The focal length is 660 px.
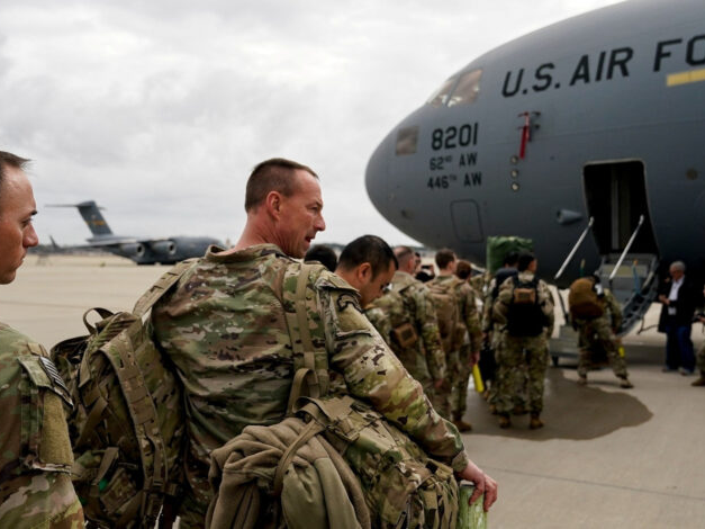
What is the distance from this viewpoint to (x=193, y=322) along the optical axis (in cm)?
203

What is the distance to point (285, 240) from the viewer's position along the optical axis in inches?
86.8

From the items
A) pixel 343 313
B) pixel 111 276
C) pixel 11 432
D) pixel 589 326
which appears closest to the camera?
pixel 11 432

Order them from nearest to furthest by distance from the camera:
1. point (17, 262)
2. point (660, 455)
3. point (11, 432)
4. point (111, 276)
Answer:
point (11, 432)
point (17, 262)
point (660, 455)
point (111, 276)

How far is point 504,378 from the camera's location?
635 centimetres

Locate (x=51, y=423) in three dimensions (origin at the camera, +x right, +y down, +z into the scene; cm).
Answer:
(-58, 30, 127)

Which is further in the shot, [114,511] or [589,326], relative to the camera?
[589,326]

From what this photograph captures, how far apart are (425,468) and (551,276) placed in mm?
9139

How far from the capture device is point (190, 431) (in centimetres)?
212

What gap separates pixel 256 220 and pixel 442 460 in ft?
3.17

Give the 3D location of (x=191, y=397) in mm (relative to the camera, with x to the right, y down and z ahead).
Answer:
(-501, 415, 2067)

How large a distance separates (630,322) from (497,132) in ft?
10.8

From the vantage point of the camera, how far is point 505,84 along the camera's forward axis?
986cm

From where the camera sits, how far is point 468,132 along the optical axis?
1015 cm

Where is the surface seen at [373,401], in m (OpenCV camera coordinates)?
(0.06, 0.38, 1.85)

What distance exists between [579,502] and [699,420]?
2.68 meters

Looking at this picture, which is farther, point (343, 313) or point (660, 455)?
point (660, 455)

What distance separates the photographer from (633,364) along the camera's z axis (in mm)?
9369

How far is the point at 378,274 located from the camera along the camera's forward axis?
3108 millimetres

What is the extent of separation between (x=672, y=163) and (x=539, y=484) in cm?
550

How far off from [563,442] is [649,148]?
464 centimetres

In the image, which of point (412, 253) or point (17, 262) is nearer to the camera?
point (17, 262)

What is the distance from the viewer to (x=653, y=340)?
38.6 ft
